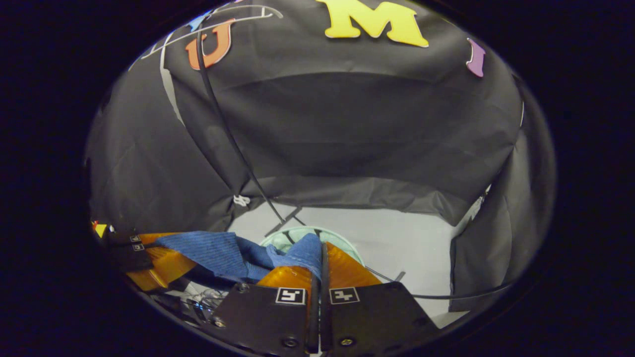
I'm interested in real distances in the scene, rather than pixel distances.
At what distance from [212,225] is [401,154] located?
133.6 cm

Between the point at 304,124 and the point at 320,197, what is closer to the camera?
the point at 304,124

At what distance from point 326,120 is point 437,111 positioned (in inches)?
18.05

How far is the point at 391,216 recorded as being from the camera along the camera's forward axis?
918mm

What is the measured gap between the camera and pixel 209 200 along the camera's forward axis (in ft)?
2.99

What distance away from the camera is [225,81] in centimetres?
40.8

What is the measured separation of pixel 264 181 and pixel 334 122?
62.9 cm

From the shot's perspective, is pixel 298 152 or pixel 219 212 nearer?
pixel 298 152

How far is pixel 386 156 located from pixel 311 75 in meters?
0.52

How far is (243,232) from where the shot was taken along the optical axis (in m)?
1.05

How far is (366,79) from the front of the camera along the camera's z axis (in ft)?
1.38

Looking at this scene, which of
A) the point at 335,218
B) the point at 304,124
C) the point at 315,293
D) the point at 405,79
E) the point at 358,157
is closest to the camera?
the point at 315,293

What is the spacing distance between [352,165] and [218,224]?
1.06 metres

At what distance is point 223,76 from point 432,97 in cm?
77.6

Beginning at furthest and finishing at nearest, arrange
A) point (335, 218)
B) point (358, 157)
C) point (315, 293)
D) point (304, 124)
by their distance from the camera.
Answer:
1. point (335, 218)
2. point (358, 157)
3. point (304, 124)
4. point (315, 293)

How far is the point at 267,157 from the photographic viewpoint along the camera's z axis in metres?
0.81

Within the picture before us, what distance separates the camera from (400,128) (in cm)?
55.9

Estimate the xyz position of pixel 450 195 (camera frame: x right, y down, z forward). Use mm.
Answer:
(828, 91, 750)

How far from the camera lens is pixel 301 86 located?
46.5 cm

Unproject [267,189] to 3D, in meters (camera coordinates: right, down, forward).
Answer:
(-0.340, 0.051, 1.018)

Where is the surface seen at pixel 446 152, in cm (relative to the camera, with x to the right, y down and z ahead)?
(61.0, -16.3, 57.0)

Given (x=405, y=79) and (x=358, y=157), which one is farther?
(x=358, y=157)

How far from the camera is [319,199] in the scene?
1.02 metres
